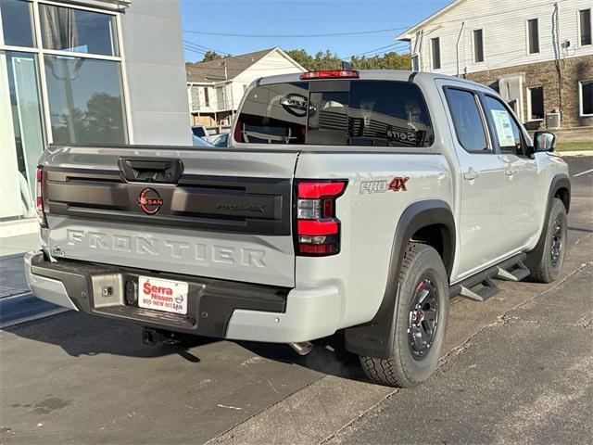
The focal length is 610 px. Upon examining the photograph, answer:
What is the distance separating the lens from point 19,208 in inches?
411

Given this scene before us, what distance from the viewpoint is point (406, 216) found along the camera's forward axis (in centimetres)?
355

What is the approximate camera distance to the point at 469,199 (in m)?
4.41

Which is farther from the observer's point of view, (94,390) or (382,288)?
(94,390)

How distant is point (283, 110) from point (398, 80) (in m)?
1.01

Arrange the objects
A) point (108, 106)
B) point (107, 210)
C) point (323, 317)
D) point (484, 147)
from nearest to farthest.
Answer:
1. point (323, 317)
2. point (107, 210)
3. point (484, 147)
4. point (108, 106)

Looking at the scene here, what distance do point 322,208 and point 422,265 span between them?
42.6 inches

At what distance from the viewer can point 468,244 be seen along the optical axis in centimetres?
447

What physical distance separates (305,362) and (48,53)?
8.50 meters

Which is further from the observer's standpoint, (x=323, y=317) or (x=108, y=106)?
(x=108, y=106)

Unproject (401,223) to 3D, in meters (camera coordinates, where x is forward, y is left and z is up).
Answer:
(3.51, -0.60, -0.01)

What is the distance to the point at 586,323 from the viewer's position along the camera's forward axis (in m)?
5.02

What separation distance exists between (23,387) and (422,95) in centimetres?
342

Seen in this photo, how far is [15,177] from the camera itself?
409 inches

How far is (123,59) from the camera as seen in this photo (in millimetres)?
11625

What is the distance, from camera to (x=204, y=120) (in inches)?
2018

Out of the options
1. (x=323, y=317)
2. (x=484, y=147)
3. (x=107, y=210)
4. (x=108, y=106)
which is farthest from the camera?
(x=108, y=106)

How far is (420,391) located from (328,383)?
1.93ft

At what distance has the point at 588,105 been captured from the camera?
101 feet

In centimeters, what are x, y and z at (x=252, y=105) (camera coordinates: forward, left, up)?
(523, 38, 100)

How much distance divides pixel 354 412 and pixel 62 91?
922 centimetres

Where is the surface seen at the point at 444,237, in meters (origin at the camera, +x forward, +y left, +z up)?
(4.18, -1.01, -0.10)

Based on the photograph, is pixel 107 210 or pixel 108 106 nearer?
pixel 107 210
